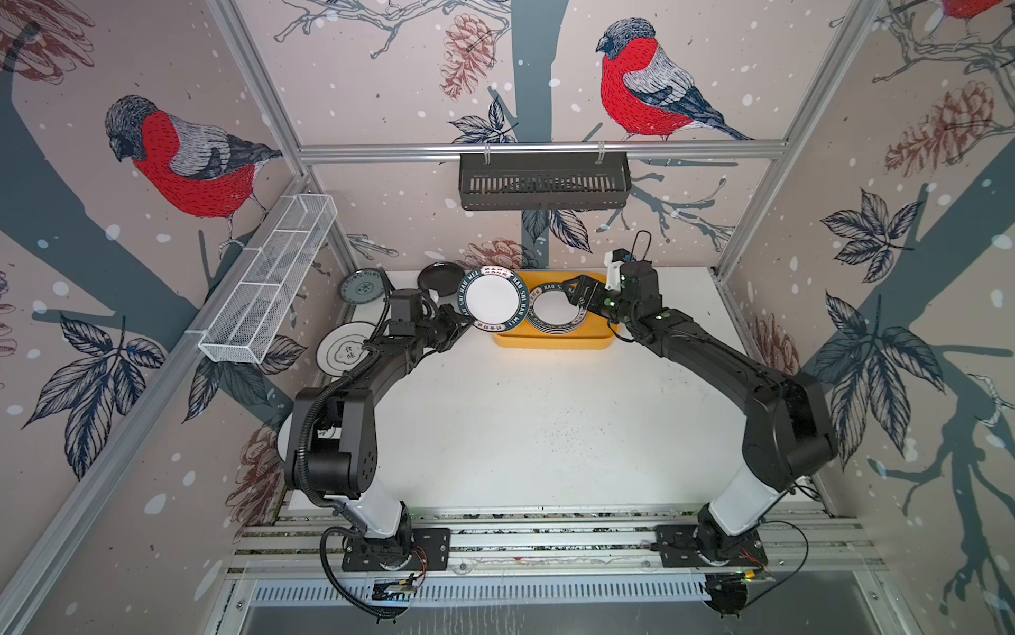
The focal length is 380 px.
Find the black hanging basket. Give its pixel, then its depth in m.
(510, 184), 1.067 m
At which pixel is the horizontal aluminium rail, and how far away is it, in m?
(621, 152), 0.918 m
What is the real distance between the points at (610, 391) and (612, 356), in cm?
10.9
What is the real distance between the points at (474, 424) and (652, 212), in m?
0.761
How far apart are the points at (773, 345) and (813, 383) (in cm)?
62.2
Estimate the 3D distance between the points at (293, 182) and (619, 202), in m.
0.801
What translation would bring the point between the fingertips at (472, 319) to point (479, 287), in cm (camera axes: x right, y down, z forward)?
1.1, -7.9, 4.1
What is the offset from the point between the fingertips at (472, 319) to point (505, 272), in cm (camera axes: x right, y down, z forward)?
7.6, -11.9, 5.8
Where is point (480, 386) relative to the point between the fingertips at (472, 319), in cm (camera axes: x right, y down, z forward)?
1.3, 17.0, 5.7
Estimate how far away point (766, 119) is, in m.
0.910
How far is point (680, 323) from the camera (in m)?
0.645
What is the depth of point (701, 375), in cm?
57.9
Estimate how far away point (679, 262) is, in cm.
124.4
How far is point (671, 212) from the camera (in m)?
1.117
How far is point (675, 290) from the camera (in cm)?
119.4
